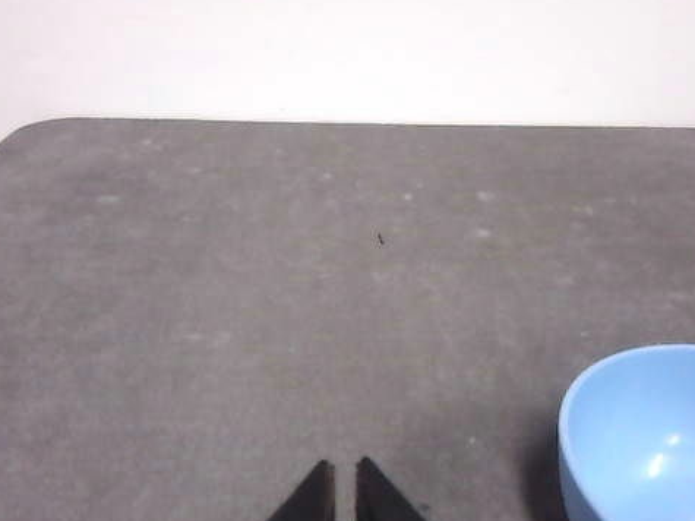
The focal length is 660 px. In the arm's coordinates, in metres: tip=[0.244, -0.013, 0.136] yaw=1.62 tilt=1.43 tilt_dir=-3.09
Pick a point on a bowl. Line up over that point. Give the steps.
Bowl: pixel (694, 486)
Going straight down, the gripper lands: below the picture
Gap right in the picture ≈ 0.142 m
Gap up in the picture ≈ 0.113 m
Picture right, in the arm's axes = (cos(yaw), sin(yaw)) = (cos(1.62), sin(1.62)) = (-0.049, 0.999)
Picture up, in the arm's axes = (-sin(yaw), cos(yaw)) = (-0.999, -0.049)
Move = gap right * picture right + gap up * picture up = 0.142 * (-0.049, 0.999) + 0.113 * (-0.999, -0.049) = (-0.120, 0.136) m
Goal = tip + move = (0.244, -0.013) + (-0.120, 0.136) = (0.124, 0.123) m
Distance to move = sqrt((-0.120)^2 + 0.136^2) = 0.181 m
Lined up to begin with (within 0.02 m)? 0.181 >= 0.02, so no
